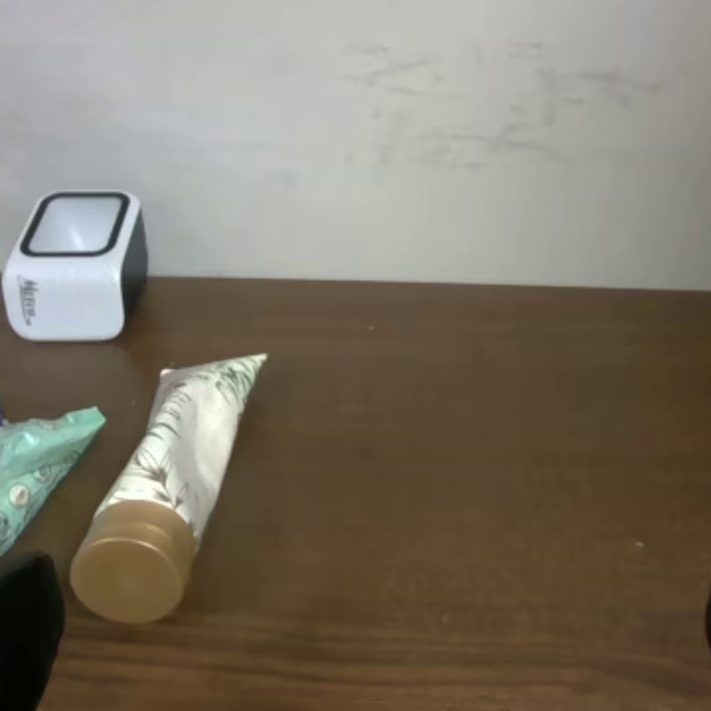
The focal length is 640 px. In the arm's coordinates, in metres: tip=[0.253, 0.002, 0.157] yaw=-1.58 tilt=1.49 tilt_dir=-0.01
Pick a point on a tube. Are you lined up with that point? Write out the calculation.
Tube: pixel (131, 565)
Spot straight below the gripper: below the picture
Error right in the picture ≈ -0.103 m
Error up in the picture ≈ 0.126 m
Picture right, in the arm's axes = (cos(yaw), sin(yaw)) = (cos(-1.58), sin(-1.58)) = (-0.009, -1.000)
Picture up, in the arm's axes = (-sin(yaw), cos(yaw)) = (1.000, -0.009)
Move = error right × picture right + error up × picture up = -0.103 × (-0.009, -1.000) + 0.126 × (1.000, -0.009) = (0.127, 0.102) m
New position = tip + move = (0.253, 0.002) + (0.127, 0.102) = (0.380, 0.104) m
Length of the move = √(0.127² + 0.102²) = 0.163 m
Lined up (within 0.02 m)? 0.163 ≥ 0.02, so no
